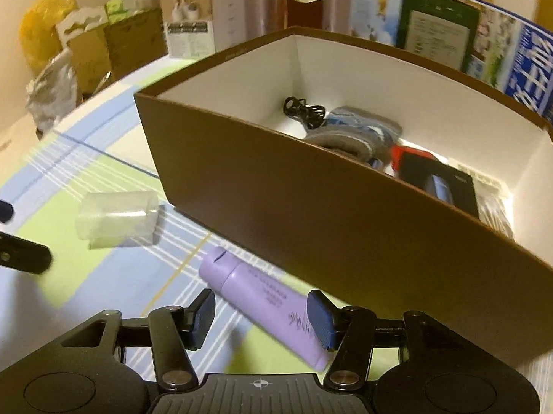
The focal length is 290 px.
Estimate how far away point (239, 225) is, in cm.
21.0
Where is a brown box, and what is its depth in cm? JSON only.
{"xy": [361, 234], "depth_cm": 14.2}
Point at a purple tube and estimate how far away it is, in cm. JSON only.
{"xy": [266, 301], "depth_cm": 18.4}
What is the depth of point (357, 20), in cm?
43.0
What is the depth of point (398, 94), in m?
0.28
